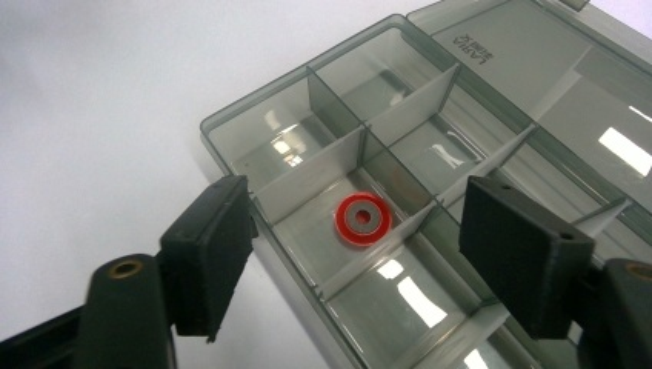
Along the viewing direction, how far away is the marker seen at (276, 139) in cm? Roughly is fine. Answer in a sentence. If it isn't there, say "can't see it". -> can't see it
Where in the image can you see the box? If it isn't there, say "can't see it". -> (254, 116)
